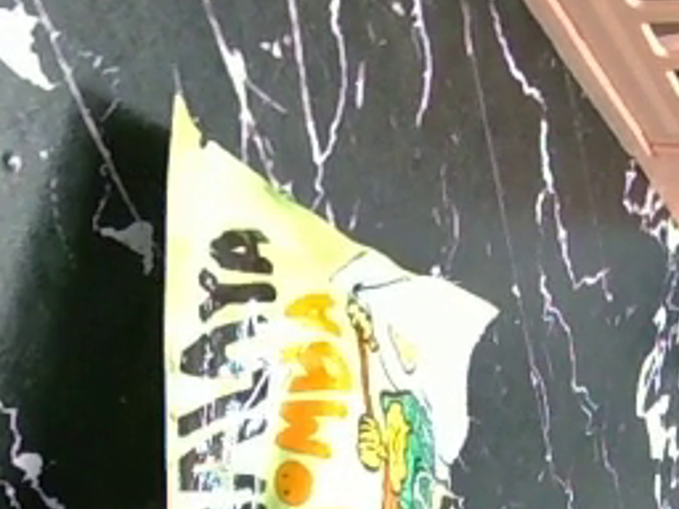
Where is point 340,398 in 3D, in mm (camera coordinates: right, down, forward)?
(0, 22, 163)

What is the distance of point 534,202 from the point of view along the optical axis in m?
0.250

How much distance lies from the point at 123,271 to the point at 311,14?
0.178 ft

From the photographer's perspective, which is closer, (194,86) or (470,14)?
(194,86)

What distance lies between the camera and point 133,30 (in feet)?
0.464

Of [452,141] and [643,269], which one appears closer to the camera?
[452,141]

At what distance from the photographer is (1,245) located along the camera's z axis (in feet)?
0.418

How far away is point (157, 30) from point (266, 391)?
0.174ft

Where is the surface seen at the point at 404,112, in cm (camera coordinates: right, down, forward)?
(1.1, -2.5, 19.9)

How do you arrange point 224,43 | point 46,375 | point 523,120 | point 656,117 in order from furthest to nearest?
1. point 656,117
2. point 523,120
3. point 224,43
4. point 46,375

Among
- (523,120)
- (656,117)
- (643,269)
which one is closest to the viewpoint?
(523,120)

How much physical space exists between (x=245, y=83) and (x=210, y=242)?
0.027 meters

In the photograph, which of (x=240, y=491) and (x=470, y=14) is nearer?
(x=240, y=491)

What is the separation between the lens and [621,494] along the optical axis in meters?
0.341

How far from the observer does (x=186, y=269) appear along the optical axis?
0.147m

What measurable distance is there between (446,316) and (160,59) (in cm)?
7.0

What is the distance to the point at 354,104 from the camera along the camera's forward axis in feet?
0.609

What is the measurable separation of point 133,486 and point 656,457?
25.2cm

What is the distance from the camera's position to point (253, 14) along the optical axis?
0.528ft

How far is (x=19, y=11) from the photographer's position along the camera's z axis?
126 millimetres

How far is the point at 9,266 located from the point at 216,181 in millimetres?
36

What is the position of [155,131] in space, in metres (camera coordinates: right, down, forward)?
(-0.026, -0.017, 0.147)

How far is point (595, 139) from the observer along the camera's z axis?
27.2 cm
